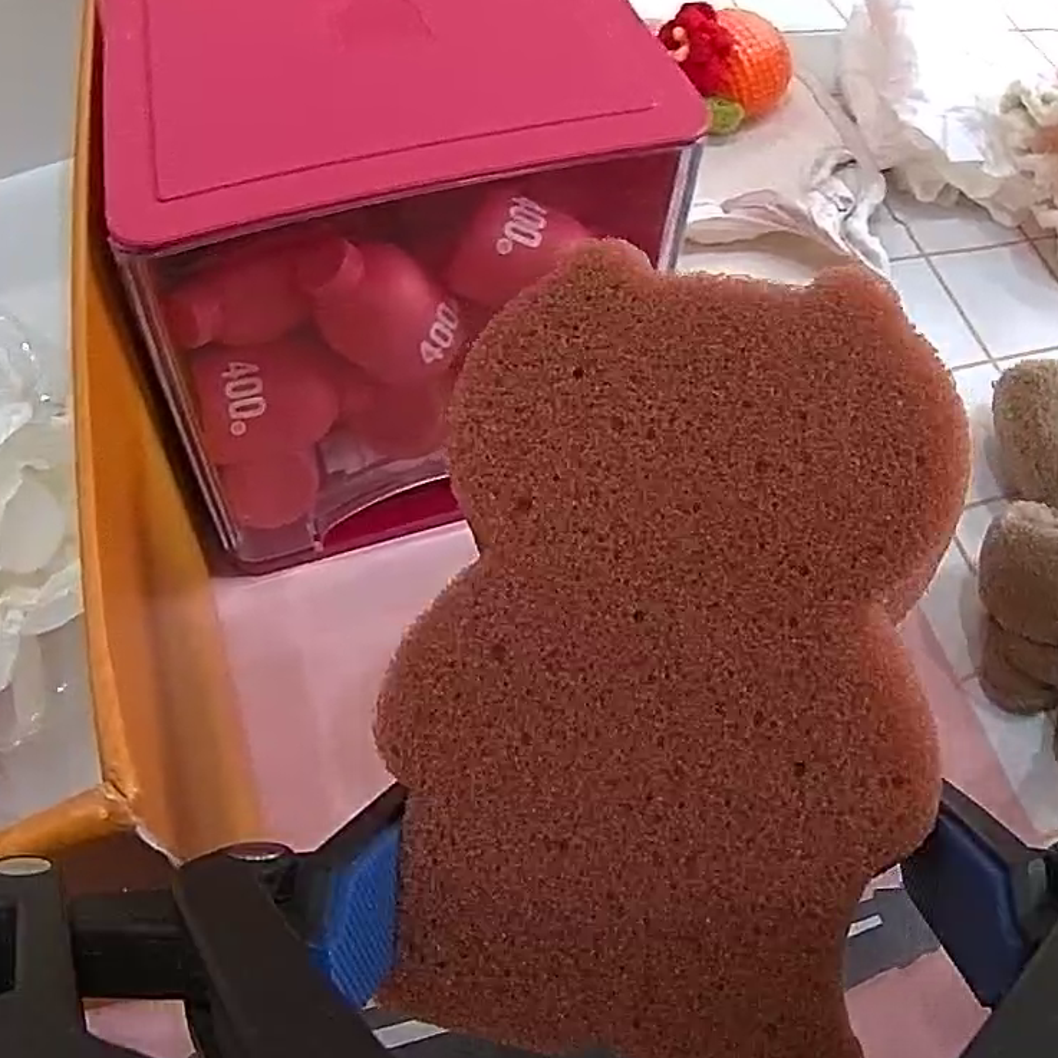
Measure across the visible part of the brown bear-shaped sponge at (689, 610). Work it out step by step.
Physical span ≈ 10.3 cm
Edges: (587, 1052), (766, 283)
Span in the image = √((766 - 587)² + (1052 - 283)²) = 790 px
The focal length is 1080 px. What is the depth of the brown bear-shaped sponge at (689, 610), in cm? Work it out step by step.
Distance = focal length × physical span / span in the image = 1080 × 10.3 / 790 = 14.1 cm
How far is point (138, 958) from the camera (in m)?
0.084
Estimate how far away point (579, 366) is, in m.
0.140
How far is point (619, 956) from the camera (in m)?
0.124
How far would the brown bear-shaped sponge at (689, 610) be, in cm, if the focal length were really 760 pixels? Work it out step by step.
Distance = focal length × physical span / span in the image = 760 × 10.3 / 790 = 9.9 cm
